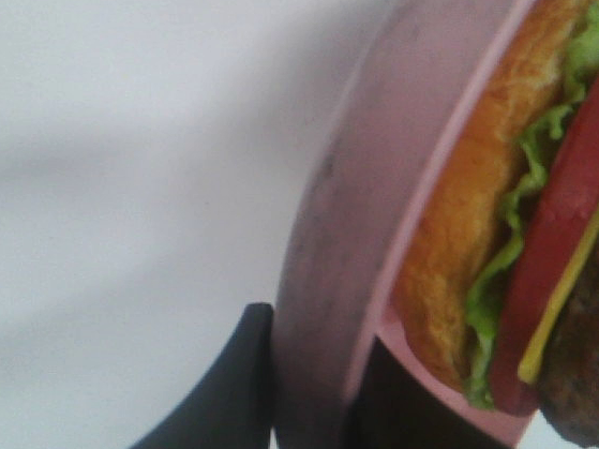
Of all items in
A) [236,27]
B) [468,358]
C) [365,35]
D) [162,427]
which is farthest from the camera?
[365,35]

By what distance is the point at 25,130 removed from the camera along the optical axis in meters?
0.174

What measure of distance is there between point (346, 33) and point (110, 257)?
5.20 inches

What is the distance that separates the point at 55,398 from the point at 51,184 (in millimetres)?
85

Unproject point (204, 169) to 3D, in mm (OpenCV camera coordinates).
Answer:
(-38, -22, 211)

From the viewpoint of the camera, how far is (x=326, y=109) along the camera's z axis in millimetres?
231

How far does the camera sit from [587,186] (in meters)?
0.102

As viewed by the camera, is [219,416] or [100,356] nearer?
[219,416]

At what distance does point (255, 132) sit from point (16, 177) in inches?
3.49

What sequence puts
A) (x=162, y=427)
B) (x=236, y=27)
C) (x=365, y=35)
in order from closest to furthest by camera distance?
(x=162, y=427), (x=236, y=27), (x=365, y=35)

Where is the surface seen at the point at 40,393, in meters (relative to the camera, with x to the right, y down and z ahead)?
(-0.098, 0.064, 0.206)

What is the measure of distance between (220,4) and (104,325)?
0.129 m

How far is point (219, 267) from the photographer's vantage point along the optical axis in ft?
0.751

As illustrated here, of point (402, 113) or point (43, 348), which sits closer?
point (402, 113)

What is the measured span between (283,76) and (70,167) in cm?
8.9

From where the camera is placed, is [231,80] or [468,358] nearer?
[468,358]

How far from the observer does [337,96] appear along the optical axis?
232 millimetres

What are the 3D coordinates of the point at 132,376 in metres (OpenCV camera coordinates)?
(-0.069, 0.063, 0.224)

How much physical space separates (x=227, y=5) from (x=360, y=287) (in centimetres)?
15.1

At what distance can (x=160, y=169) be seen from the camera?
0.202 m

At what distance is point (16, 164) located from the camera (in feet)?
0.577

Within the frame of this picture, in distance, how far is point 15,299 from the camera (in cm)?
19.0

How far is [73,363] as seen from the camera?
20.9cm
